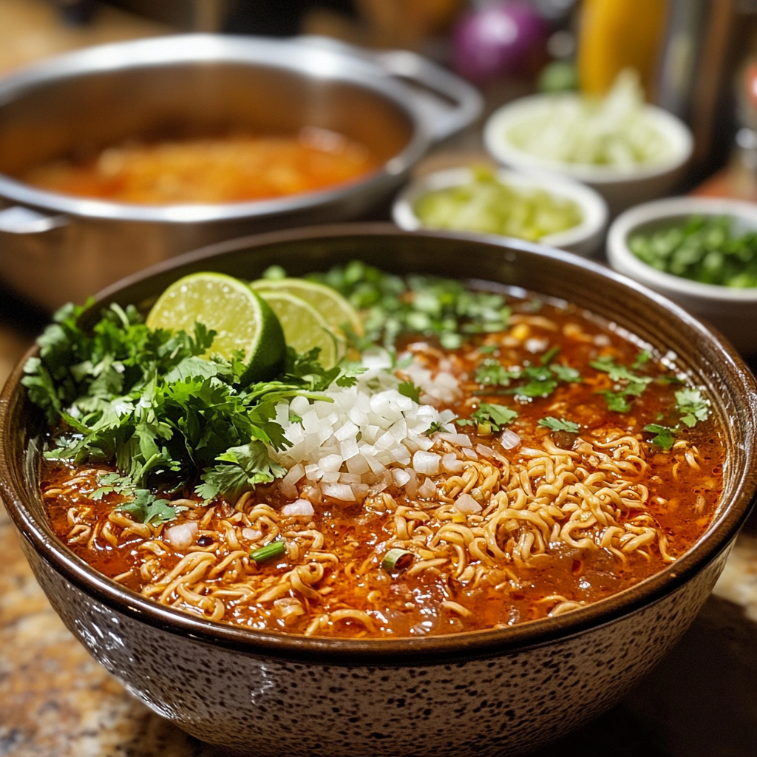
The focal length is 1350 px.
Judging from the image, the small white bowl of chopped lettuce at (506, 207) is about 89 millimetres long.
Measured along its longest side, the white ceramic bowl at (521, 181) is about 88 millimetres.
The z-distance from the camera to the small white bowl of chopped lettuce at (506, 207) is 573 millimetres.
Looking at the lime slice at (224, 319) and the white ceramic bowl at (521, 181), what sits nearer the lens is the lime slice.
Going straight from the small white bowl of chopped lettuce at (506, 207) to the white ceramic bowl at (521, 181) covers 29 millimetres.
